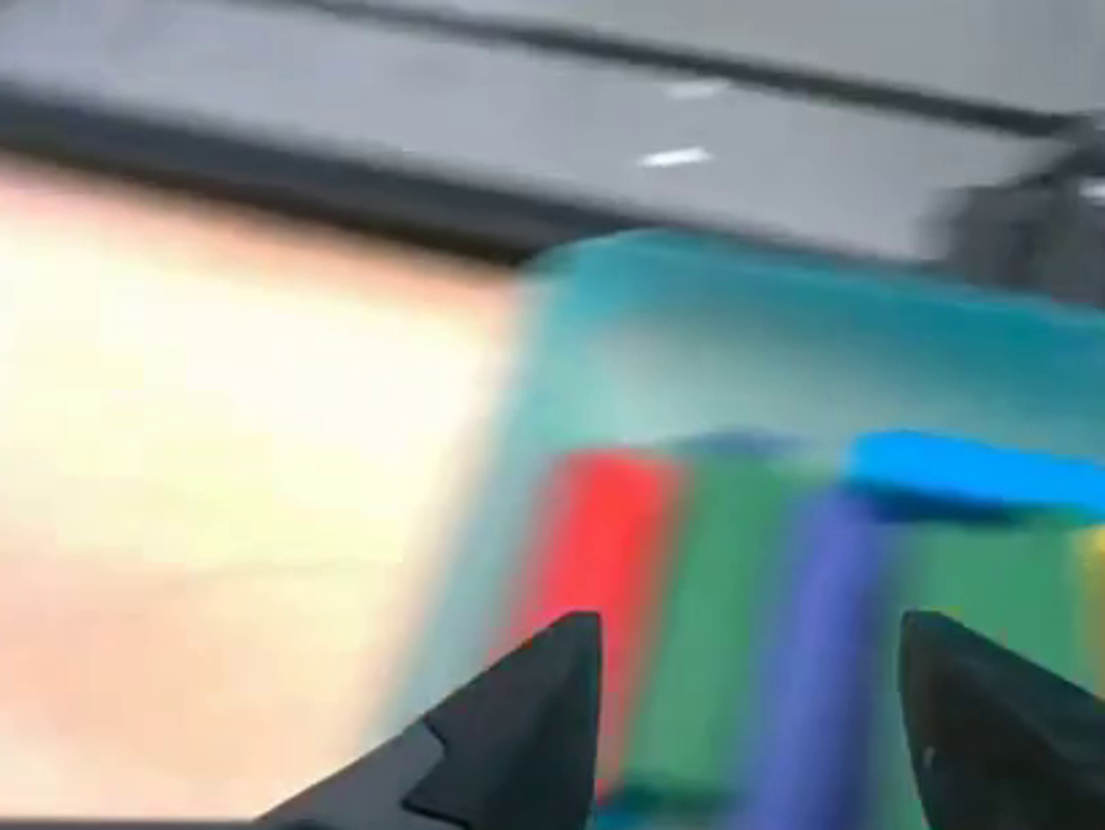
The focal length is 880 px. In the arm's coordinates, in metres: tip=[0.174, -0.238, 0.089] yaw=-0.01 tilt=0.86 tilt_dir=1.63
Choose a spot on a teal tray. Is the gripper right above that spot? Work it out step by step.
Teal tray: pixel (701, 336)
Going straight down, the gripper lands at: (747, 742)
Gap right in the picture ≈ -0.007 m
Gap up in the picture ≈ 0.088 m
Picture right, in the arm's axes = (cos(yaw), sin(yaw)) = (cos(-0.01), sin(-0.01)) = (1.000, -0.010)
Picture up, in the arm's axes = (-sin(yaw), cos(yaw)) = (0.010, 1.000)
Move = gap right · picture right + gap up · picture up = -0.007 · (1.000, -0.010) + 0.088 · (0.010, 1.000) = (-0.006, 0.088) m
New position = tip + move = (0.174, -0.238) + (-0.006, 0.088) = (0.168, -0.150) m
Length of the move = √((-0.006)² + 0.088²) = 0.088 m
Lined up (within 0.02 m)? 0.088 ≥ 0.02, so no
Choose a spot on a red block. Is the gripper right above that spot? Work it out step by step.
Red block: pixel (603, 528)
Going straight down, the gripper lands at: (747, 742)
Gap right in the picture ≈ -0.028 m
Gap up in the picture ≈ 0.047 m
Picture right, in the arm's axes = (cos(yaw), sin(yaw)) = (cos(-0.01), sin(-0.01)) = (1.000, -0.010)
Picture up, in the arm's axes = (-sin(yaw), cos(yaw)) = (0.010, 1.000)
Move = gap right · picture right + gap up · picture up = -0.028 · (1.000, -0.010) + 0.047 · (0.010, 1.000) = (-0.028, 0.047) m
New position = tip + move = (0.174, -0.238) + (-0.028, 0.047) = (0.146, -0.191) m
Length of the move = √((-0.028)² + 0.047²) = 0.055 m
Lined up (within 0.02 m)? 0.055 ≥ 0.02, so no
